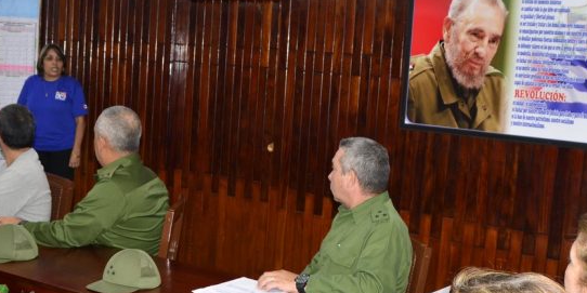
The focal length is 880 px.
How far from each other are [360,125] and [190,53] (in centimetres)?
158

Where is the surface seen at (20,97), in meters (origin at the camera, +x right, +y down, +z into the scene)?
(-2.12, -0.38, 6.78)

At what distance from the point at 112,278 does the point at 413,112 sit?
2757mm

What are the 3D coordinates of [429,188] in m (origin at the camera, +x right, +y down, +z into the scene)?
(0.82, 0.26, 5.34)

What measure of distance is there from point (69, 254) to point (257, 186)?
2.64 metres

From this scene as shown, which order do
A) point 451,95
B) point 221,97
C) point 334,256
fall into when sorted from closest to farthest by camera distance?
point 334,256 → point 451,95 → point 221,97

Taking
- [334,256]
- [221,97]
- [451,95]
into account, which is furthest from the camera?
[221,97]

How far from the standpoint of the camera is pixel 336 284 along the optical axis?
10.3ft

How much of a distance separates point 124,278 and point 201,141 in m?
3.43

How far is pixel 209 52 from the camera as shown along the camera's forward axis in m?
6.39

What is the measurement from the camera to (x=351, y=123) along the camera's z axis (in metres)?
5.67

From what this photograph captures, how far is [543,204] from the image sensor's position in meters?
4.97

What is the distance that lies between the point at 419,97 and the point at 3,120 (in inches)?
95.1

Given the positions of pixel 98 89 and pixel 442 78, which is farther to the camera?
pixel 98 89

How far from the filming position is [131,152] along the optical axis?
13.3 ft

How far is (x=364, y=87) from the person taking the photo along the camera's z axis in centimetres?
561

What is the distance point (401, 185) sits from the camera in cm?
545

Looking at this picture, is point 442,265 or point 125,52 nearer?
point 442,265

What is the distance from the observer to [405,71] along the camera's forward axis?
17.7 ft

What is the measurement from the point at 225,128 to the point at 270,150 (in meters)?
0.44

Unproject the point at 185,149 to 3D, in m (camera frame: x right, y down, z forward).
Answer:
(-0.80, 0.02, 6.55)

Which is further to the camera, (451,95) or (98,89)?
(98,89)

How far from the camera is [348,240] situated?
339cm
